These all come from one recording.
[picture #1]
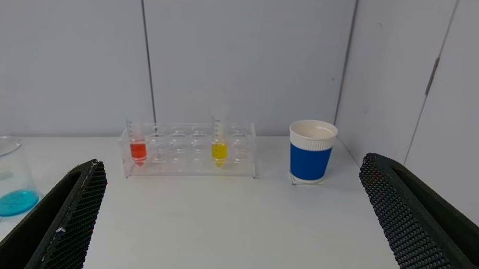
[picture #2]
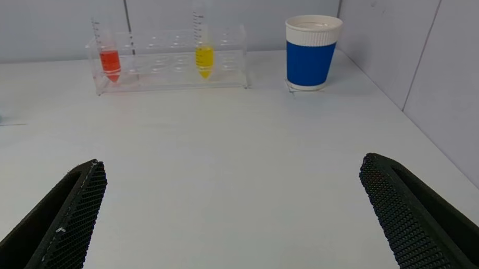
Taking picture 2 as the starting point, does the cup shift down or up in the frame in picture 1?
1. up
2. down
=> 2
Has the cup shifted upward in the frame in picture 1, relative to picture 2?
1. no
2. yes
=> 1
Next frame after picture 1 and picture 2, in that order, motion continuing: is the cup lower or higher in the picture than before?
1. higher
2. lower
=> 1
